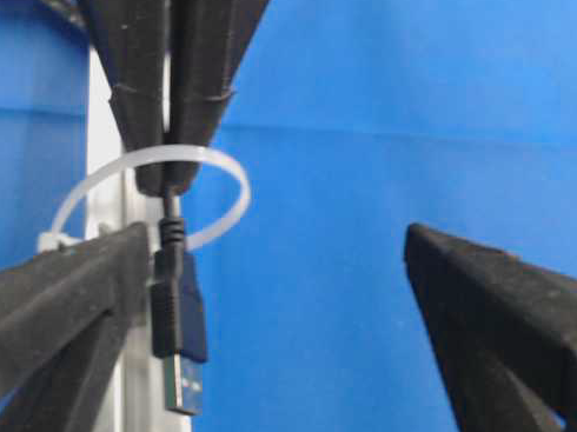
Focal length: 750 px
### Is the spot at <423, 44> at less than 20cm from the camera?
Nope

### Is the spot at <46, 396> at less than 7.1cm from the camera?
Nope

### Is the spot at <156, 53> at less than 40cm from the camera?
Yep

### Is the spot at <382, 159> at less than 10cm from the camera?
Nope

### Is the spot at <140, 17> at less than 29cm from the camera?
Yep

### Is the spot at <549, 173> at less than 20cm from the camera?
Nope

